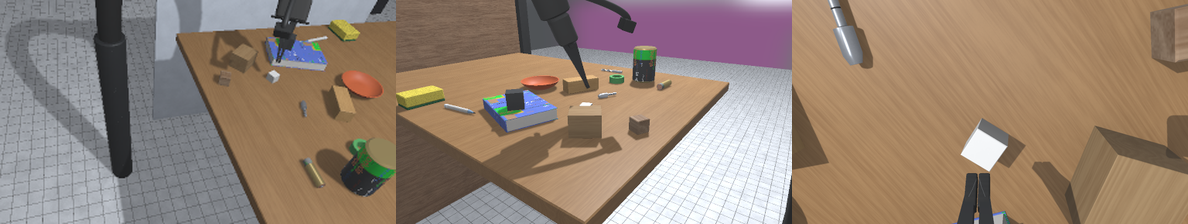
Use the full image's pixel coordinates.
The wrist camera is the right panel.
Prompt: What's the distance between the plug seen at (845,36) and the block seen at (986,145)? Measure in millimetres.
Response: 122mm

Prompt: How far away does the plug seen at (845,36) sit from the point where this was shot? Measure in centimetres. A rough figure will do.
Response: 17cm

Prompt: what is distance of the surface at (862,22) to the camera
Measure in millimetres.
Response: 183mm

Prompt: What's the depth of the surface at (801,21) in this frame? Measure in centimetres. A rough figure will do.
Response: 19cm

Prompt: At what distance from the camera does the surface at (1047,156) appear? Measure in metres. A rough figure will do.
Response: 0.20m

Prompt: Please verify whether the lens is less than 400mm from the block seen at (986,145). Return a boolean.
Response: true

